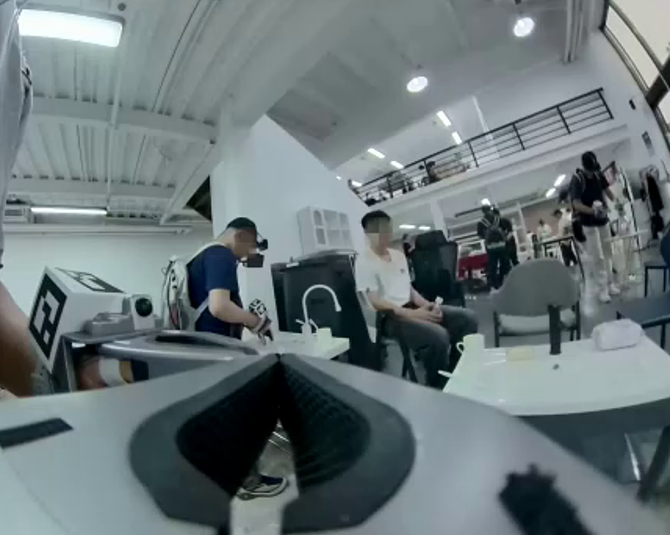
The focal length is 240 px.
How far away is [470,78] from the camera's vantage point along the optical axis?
14.590 feet

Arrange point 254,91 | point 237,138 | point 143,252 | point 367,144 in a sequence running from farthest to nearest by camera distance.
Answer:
point 367,144
point 143,252
point 237,138
point 254,91

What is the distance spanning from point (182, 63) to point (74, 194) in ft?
8.421

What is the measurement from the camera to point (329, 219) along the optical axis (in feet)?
11.555

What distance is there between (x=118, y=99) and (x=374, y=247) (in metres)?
2.123

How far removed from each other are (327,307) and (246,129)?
1.682m

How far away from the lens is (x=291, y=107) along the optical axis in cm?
509.2

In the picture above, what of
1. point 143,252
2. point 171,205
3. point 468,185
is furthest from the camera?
point 468,185

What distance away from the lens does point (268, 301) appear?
173.8 cm

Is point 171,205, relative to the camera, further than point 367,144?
No

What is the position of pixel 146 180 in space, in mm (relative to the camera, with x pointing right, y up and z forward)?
(-2585, 1176, 2455)

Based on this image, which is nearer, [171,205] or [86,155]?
[86,155]

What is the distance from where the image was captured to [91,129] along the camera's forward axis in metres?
1.234

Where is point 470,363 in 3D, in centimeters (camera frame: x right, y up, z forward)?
(50.0, -35.4, 81.9)

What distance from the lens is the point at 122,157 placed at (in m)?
1.802

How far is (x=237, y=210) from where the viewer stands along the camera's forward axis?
167.2 centimetres

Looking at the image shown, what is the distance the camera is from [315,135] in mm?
6591

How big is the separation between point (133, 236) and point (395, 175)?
6613 mm

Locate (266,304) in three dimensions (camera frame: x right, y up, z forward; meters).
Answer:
(-0.504, -0.285, 1.721)

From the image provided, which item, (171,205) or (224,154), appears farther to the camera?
(171,205)

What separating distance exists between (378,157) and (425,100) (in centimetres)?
229.8

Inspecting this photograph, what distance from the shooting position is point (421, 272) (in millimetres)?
2400

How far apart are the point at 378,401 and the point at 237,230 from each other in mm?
1096
